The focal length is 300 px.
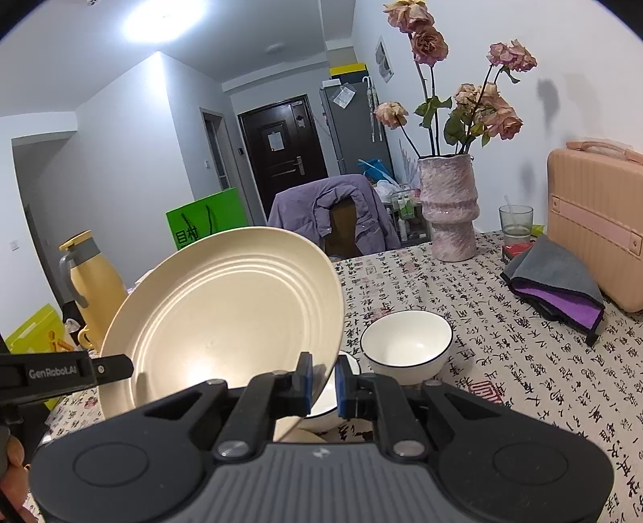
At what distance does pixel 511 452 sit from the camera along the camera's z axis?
0.05 metres

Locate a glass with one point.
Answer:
[516,219]

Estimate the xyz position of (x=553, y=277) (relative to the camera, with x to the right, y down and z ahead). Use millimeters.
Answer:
(378, -22, 380)

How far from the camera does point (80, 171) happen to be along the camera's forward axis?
99.58 inches

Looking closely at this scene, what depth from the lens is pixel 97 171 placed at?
255.5 cm

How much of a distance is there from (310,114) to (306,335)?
511.8cm

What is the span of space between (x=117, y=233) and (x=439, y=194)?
11.576ft

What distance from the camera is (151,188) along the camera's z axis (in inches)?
105.39

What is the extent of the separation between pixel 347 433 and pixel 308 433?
0.05m

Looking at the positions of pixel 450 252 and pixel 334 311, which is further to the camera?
pixel 450 252

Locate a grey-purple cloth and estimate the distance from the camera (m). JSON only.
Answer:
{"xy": [554, 286], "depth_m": 0.366}

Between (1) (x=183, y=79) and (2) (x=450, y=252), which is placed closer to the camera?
(2) (x=450, y=252)

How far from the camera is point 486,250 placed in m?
0.67

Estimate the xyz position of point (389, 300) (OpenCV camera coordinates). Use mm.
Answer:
(132, 20, 576)

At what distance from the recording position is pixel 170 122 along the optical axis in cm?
239.4

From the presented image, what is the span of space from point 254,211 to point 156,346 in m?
4.76

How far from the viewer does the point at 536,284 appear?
39.8 cm

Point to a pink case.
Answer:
[598,225]

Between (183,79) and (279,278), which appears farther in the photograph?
(183,79)

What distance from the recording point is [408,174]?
2327 millimetres
